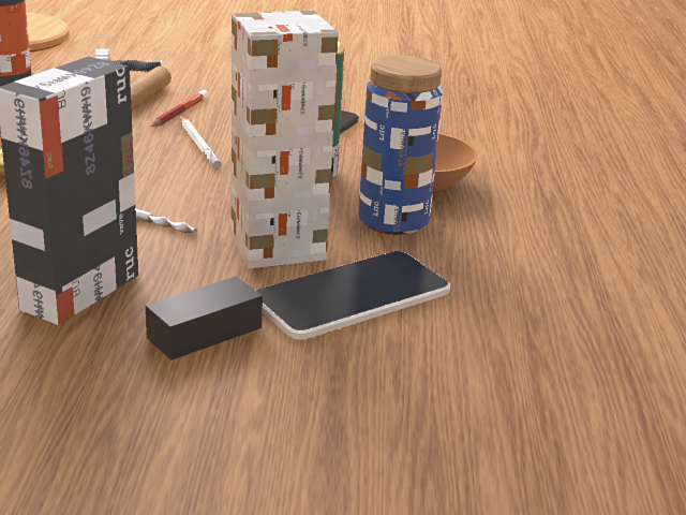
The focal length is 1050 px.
Q: Please tell me the depth of the block at (203, 317) as seen from the camera.
A: 0.740 meters.
Q: Which would the camera see as farther away: the box at (282, 135) or the spot at (226, 171)?
A: The spot at (226, 171).
Q: Check which of the pencil at (180, 108) and the jar at (400, 144) is farther from the camera.
A: The pencil.
Q: how far away is the spot at (594, 8) from the camera in this shot
A: 1.697 meters.
